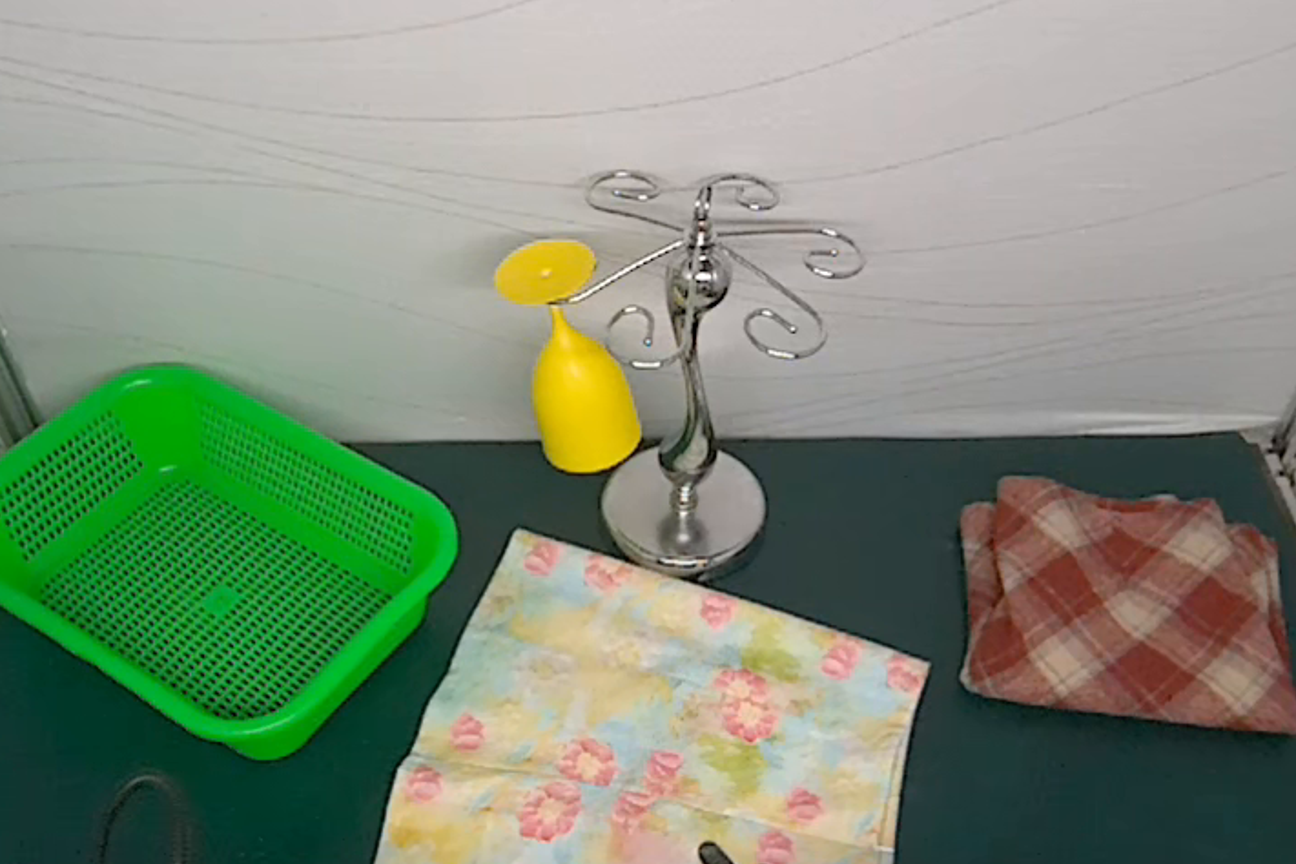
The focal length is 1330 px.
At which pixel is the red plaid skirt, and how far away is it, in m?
(1145, 607), 1.089 m
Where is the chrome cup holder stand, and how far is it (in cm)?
(693, 504), 116.9 cm
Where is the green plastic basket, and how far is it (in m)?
(223, 555), 1.147 m
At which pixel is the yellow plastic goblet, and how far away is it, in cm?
(586, 400), 103.8 cm
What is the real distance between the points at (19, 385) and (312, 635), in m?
0.378
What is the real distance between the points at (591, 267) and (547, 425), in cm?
14.2
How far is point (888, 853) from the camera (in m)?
0.973
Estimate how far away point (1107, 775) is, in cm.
102.7
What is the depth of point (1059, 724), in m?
1.062
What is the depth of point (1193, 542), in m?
1.118
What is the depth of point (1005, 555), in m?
1.107
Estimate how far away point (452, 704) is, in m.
1.053
